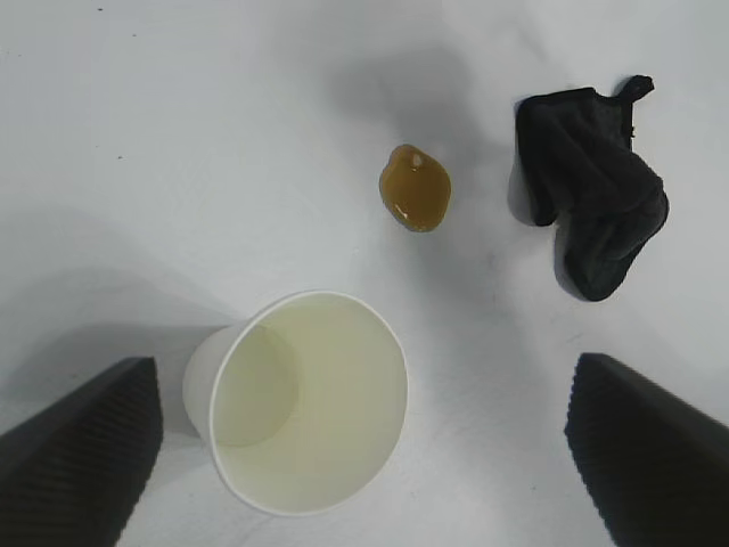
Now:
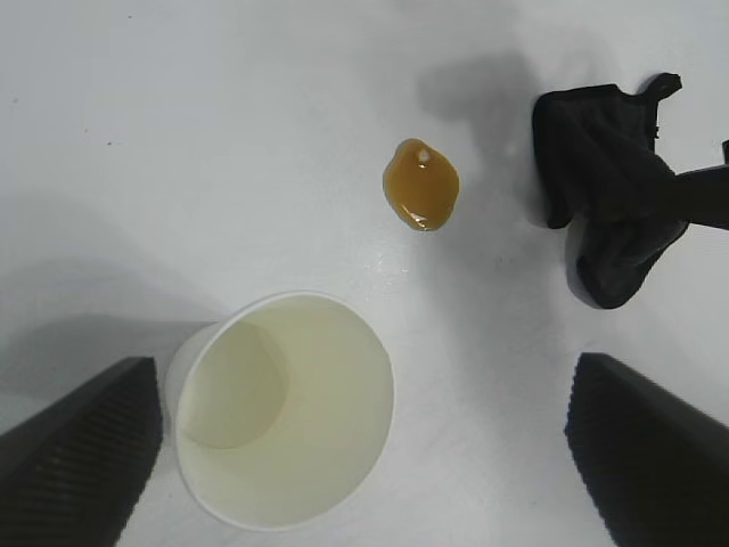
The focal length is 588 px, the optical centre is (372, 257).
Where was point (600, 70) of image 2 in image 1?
[577, 74]
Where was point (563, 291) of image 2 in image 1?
[552, 285]
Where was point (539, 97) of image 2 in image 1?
[522, 101]
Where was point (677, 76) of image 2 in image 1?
[649, 78]
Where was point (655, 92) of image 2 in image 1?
[629, 94]
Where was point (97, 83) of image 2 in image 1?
[106, 99]
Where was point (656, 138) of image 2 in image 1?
[632, 137]
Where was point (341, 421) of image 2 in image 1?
[354, 414]
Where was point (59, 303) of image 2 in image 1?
[78, 312]
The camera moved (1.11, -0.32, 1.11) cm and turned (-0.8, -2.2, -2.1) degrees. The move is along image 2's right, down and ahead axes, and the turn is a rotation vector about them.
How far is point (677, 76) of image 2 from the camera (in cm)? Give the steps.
Match in image 1: (649, 78)
Lens distortion: small
Corrected for the turn = (649, 78) rotated by (0.8, 2.2, 2.1) degrees = (685, 76)
Parallax in x = 685 − 677 = 8 px, too small to triangulate
Depth by eye ≈ 39.0 cm
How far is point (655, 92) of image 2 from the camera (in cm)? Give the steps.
Match in image 1: (629, 94)
Lens distortion: small
Corrected for the turn = (629, 94) rotated by (0.8, 2.2, 2.1) degrees = (664, 92)
Parallax in x = 664 − 655 = 9 px, too small to triangulate
Depth by eye ≈ 37.2 cm
